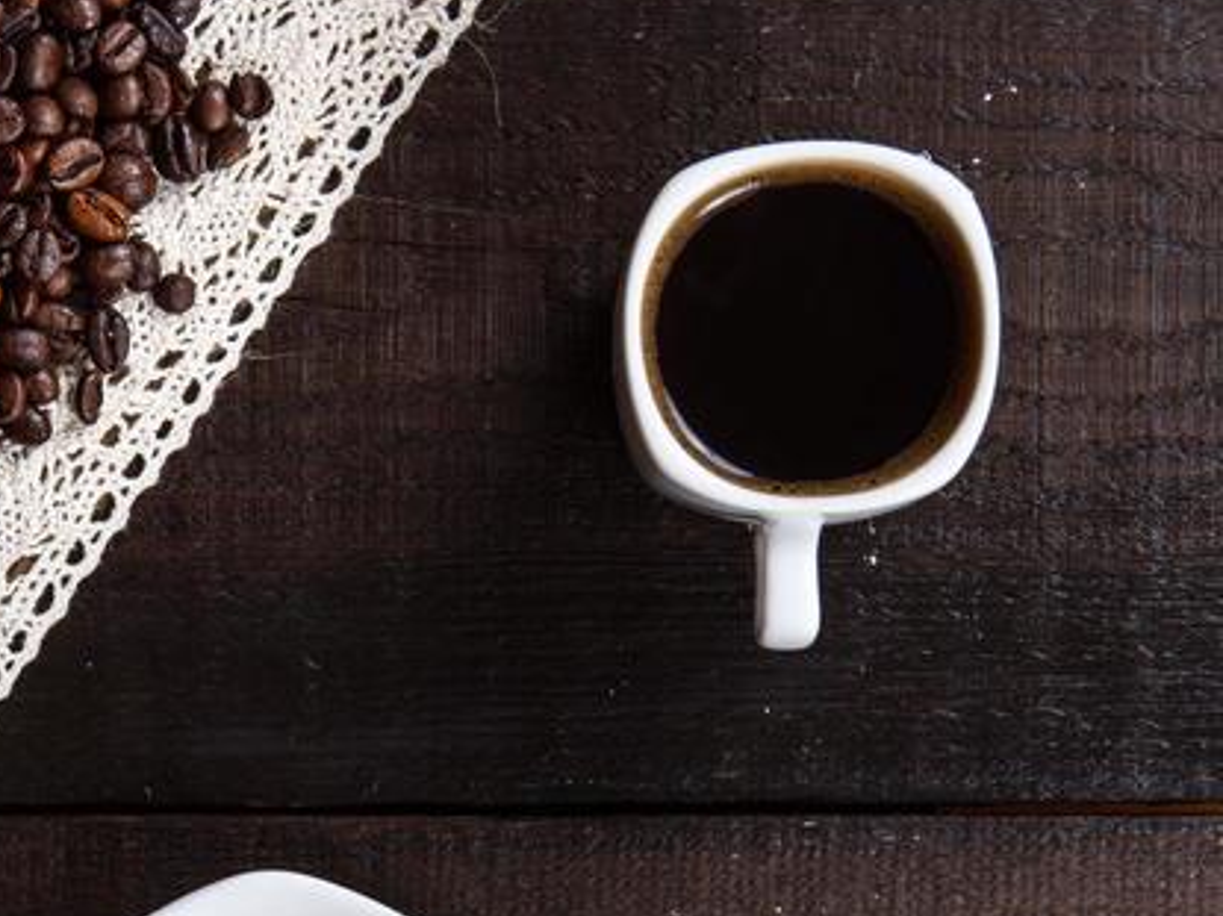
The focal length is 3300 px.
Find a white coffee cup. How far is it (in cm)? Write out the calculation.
Pixel: (847, 493)
Edge pixels: (758, 640), (847, 145)
Size in pixels = sqrt((847 - 758)^2 + (640 - 145)^2) = 503 px
Physical size: about 8.4 cm
Distance = focal length * physical size / size in pixels = 3300 * 8.4 / 503 = 55.1 cm
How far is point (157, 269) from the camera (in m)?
0.594
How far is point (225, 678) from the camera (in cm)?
60.5
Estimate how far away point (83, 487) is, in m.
0.599
